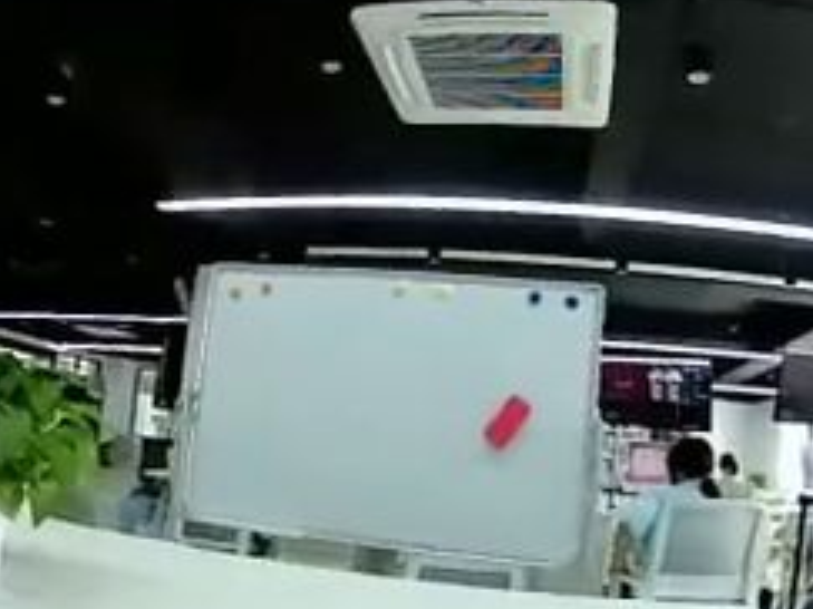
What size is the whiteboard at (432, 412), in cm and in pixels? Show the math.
True span: about 91.7 cm
Opposite edges: (185, 390), (595, 428)
Apparent span = sqrt((595 - 185)^2 + (428 - 390)^2) = 412 px
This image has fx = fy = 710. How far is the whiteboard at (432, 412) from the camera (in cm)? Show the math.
Distance = focal length * true span / apparent span = 710 * 91.7 / 412 = 158.0 cm
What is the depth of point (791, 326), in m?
5.21
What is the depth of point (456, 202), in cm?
424.2
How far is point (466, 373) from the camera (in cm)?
147.1
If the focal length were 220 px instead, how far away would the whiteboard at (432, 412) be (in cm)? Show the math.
Distance = focal length * true span / apparent span = 220 * 91.7 / 412 = 49.0 cm
